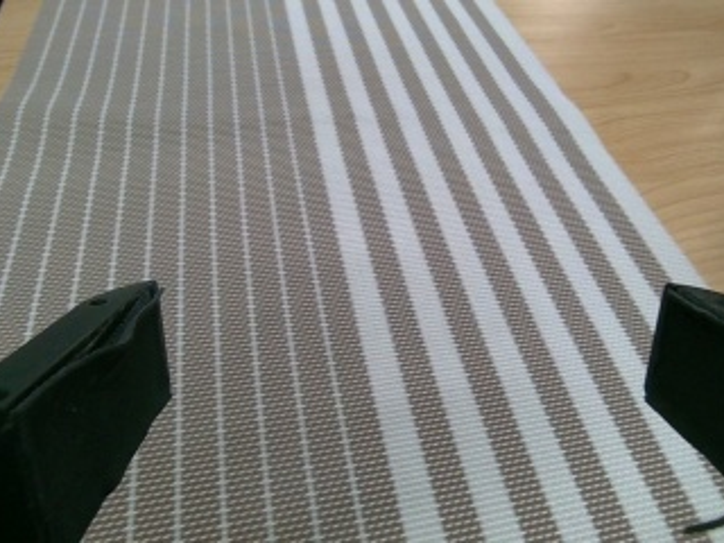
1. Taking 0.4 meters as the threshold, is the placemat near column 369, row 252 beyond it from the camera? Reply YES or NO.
NO.
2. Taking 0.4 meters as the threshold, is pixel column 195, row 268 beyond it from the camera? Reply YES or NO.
NO.
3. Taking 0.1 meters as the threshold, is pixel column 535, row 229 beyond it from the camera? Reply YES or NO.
YES.
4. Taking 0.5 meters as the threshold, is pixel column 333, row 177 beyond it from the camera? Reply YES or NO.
NO.
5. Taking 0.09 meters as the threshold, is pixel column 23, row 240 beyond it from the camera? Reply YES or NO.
YES.
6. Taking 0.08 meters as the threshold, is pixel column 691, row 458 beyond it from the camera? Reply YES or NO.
YES.
